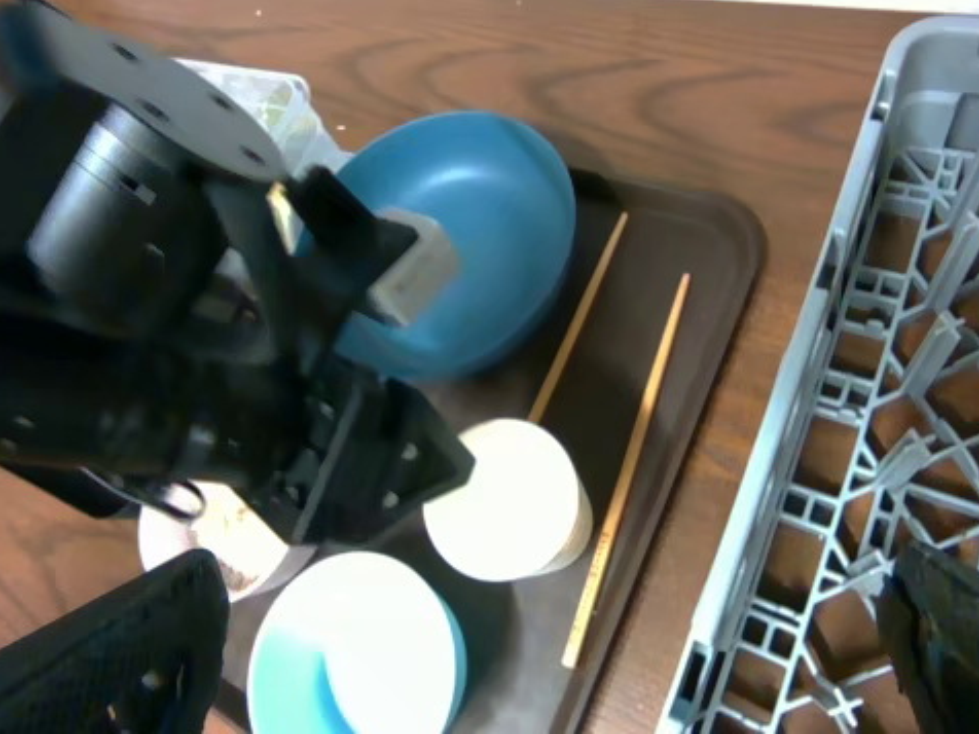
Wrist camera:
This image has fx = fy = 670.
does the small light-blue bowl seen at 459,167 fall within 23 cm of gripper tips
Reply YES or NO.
NO

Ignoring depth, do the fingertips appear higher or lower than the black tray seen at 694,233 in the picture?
lower

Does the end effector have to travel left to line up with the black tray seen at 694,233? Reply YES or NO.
NO

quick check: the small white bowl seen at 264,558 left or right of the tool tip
left

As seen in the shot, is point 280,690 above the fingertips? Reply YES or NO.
NO

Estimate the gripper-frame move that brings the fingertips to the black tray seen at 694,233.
right by 9.6 cm / down by 3.4 cm / forward by 35.8 cm

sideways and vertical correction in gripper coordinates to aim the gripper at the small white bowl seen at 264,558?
left by 17.5 cm / down by 21.2 cm

